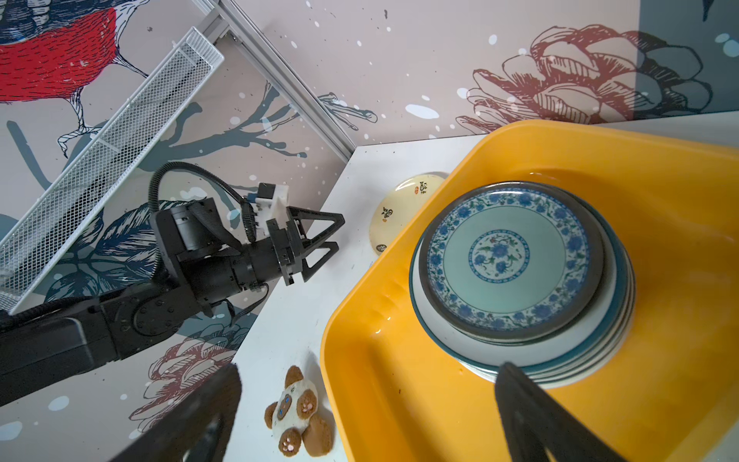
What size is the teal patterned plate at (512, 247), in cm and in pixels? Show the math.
Actual size ≈ 14.6 cm
Edges: (511, 182), (511, 342)
Size in the image = 342 - 182 = 160 px
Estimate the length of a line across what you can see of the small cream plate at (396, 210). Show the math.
Actual size ≈ 14.2 cm
Edges: (370, 241), (428, 173)
Size in the image = √((428 - 370)² + (241 - 173)²) = 89 px
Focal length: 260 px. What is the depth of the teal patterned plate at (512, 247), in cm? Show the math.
Distance = focal length · actual size / size in the image = 260 · 14.6 / 160 = 23.7 cm
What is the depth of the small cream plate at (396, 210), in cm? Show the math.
Distance = focal length · actual size / size in the image = 260 · 14.2 / 89 = 41.5 cm
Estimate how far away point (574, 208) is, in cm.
22.3
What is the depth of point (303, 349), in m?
0.428
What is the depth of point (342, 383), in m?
0.284
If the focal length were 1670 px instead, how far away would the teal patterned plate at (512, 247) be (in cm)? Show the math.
Distance = focal length · actual size / size in the image = 1670 · 14.6 / 160 = 152.4 cm
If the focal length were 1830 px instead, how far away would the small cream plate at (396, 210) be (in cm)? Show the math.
Distance = focal length · actual size / size in the image = 1830 · 14.2 / 89 = 292.0 cm
